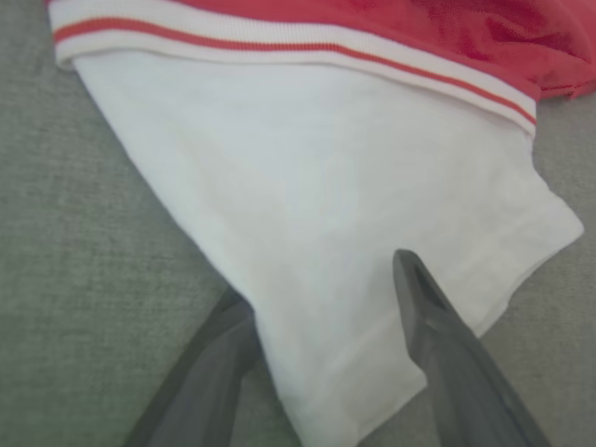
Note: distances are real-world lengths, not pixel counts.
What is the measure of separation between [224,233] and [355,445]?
2.52 inches

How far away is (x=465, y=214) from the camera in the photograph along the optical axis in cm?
12.0

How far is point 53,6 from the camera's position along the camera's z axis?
0.096m

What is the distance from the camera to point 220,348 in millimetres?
75

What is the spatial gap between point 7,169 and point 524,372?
15.6cm

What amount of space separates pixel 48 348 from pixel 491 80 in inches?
6.29

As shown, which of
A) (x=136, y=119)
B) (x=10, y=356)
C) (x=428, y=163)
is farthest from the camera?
(x=428, y=163)

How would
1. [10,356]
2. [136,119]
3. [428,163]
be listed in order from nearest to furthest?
[10,356] < [136,119] < [428,163]

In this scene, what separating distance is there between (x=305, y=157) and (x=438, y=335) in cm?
6.2

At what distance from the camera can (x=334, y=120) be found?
114 mm

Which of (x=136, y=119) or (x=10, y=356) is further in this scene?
(x=136, y=119)

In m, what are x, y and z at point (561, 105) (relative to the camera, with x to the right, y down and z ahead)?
(0.138, -0.062, 0.182)

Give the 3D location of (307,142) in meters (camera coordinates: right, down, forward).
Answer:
(0.003, -0.024, 0.111)

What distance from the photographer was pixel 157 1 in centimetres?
10.3

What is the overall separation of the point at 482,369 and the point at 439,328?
0.012 metres

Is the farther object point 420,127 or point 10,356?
point 420,127

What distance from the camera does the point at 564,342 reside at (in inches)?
4.79

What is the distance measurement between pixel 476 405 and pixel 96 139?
103 millimetres

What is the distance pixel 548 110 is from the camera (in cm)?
17.5

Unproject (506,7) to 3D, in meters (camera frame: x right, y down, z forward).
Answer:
(0.088, -0.091, 0.151)

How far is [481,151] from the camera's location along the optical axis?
126mm

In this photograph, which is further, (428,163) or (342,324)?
(428,163)

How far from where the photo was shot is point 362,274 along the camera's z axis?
0.103 metres
